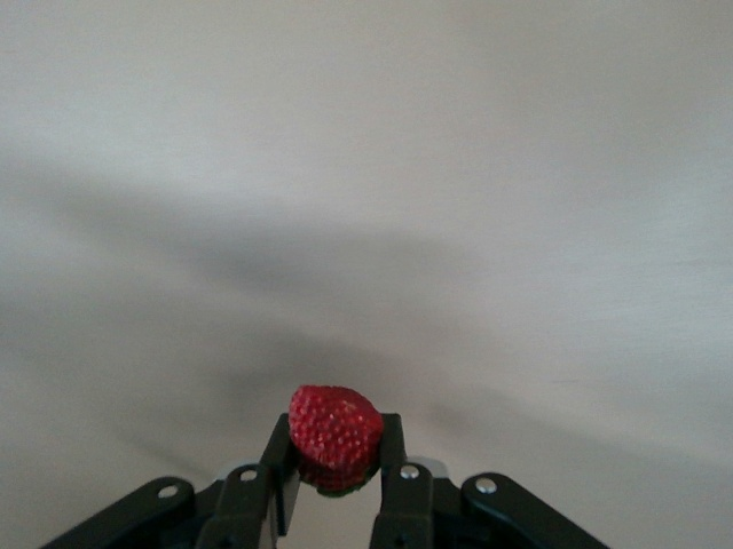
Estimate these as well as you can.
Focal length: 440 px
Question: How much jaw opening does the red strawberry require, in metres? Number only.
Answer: 0.027

